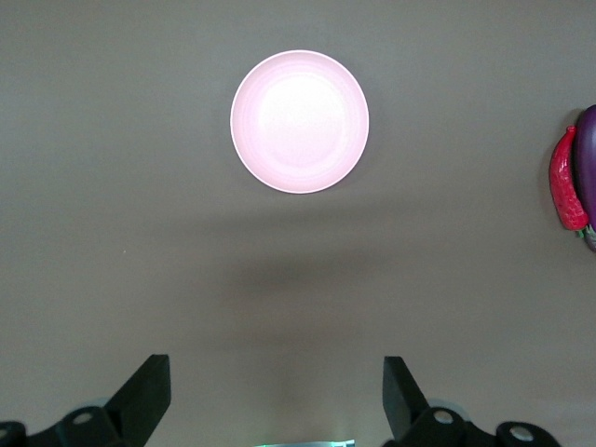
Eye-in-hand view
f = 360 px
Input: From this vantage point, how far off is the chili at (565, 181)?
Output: 21 in
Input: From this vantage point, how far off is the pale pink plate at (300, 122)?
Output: 21 in
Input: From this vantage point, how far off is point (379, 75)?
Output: 21 in
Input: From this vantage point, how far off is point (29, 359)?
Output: 24 in
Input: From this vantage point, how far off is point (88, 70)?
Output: 20 in
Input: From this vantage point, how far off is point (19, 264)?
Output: 23 in
